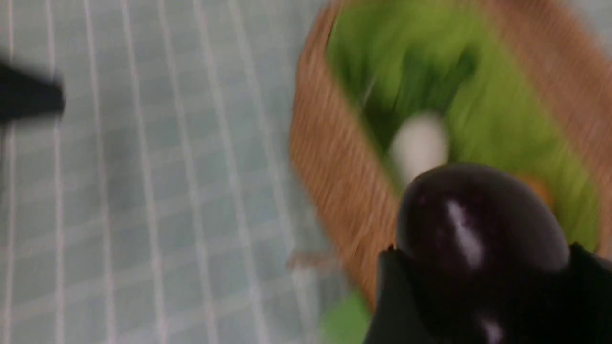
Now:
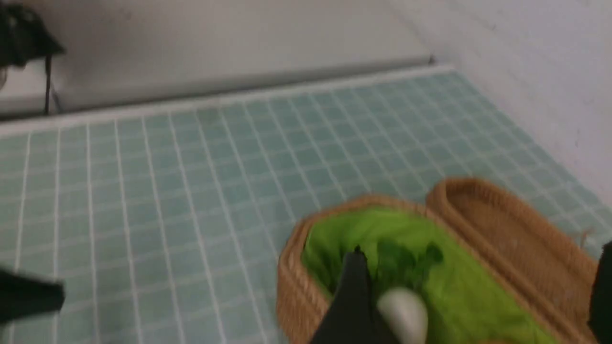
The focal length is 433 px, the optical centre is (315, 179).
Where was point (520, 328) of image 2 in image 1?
[545, 159]
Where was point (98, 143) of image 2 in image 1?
out of view
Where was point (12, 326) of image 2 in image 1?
[12, 136]
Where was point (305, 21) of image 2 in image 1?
out of view
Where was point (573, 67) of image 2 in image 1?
out of view
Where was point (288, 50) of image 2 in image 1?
out of view
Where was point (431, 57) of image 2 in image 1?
out of view
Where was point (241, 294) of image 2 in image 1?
[252, 119]
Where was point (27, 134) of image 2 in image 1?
out of view
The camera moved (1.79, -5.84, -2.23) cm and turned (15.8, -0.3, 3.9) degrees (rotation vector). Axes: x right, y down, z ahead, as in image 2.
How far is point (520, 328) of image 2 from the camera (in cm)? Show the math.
In image 1: (545, 159)
Lens distortion: small
Without the rotation = (545, 159) rotated by (-15.8, 0.3, -3.9) degrees = (555, 264)
Disparity in y = 264 - 328 = -64 px
Pixels from centre = 264 - 179 = 85 px
Depth = (focal length · move down - pixels from centre · move ahead) / disparity = (433 · (-5.84) - 85 · (-2.23)) / (-64) = (-2528.72 - (-189.55)) / (-64) = -2339.17 / (-64) = 36.5 cm
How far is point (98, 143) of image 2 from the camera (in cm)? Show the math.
In image 1: out of view, so can't triangulate
Depth ≈ 62.9 cm
